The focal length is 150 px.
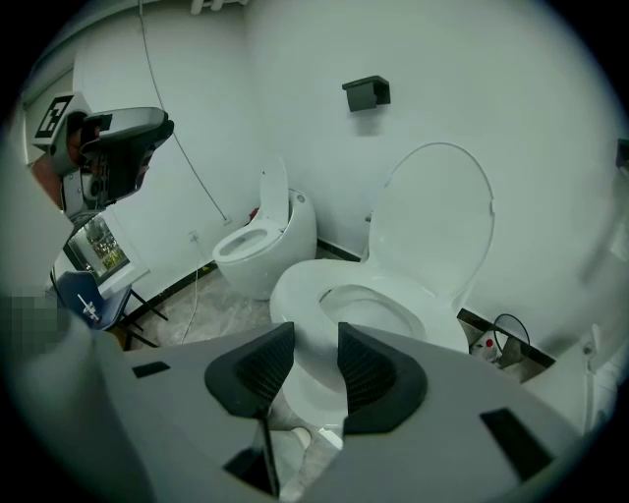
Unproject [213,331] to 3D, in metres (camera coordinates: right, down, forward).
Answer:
(-0.661, 0.522, 0.775)

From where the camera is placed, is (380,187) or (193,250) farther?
(193,250)

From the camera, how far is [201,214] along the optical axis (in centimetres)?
106.7

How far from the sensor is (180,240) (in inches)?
39.52

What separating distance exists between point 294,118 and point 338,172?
0.526 meters

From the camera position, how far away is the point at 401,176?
36.1 cm

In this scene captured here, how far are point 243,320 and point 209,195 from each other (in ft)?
3.401

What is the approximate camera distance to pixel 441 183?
0.947 feet

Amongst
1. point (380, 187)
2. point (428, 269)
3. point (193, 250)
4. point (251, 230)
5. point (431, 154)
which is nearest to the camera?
point (431, 154)

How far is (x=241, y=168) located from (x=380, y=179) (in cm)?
116.4

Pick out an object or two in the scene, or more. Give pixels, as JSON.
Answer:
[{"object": "seat ring", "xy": [324, 296]}]

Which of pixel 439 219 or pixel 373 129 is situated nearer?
pixel 439 219

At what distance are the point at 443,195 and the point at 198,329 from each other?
1.401 meters

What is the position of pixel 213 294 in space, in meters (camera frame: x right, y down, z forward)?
(-0.828, 0.352, 1.035)

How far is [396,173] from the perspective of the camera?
36.8 cm

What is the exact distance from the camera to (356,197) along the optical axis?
2.731 feet

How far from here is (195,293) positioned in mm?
1046

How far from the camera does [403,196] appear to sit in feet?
1.237
